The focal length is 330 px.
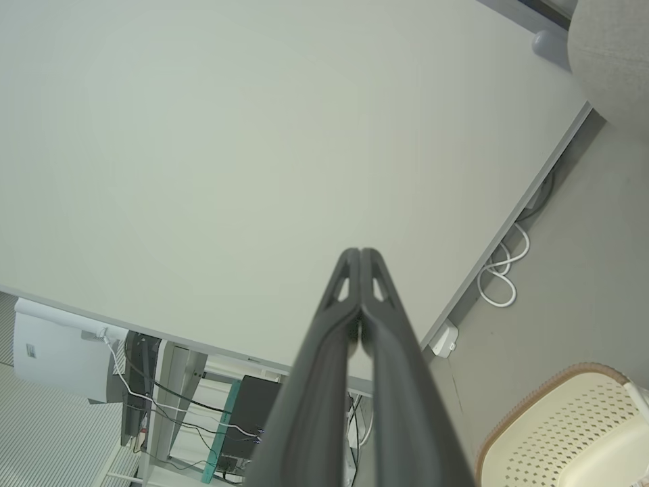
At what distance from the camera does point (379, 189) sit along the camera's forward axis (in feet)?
2.26

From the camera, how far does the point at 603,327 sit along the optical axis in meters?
0.49

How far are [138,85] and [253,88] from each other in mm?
203

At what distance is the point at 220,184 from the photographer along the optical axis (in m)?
0.70

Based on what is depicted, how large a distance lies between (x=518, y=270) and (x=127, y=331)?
3.562 feet

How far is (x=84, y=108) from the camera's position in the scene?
0.65 metres

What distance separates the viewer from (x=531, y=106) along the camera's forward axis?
1.915 feet

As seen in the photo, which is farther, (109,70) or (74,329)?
(74,329)

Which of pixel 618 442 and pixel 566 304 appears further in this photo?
pixel 566 304

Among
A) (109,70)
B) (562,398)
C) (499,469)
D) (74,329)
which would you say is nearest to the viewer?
(562,398)

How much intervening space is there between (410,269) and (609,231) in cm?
40.6

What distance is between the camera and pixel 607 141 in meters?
0.58

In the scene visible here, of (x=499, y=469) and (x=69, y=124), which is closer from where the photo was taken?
(x=499, y=469)

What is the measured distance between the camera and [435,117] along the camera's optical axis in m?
0.61

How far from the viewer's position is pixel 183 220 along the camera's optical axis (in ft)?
2.47

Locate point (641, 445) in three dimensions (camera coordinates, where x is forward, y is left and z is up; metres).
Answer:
(0.373, -0.416, -0.269)

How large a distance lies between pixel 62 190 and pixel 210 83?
0.41m

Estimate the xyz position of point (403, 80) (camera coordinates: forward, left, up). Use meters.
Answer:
(0.580, -0.141, 0.293)

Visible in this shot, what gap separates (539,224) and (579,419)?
0.43 metres

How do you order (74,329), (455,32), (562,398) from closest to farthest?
(562,398) → (455,32) → (74,329)

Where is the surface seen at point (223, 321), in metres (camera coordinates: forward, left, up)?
(0.901, 0.263, -0.205)

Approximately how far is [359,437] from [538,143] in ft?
3.90

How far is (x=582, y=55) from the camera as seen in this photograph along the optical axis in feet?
0.94
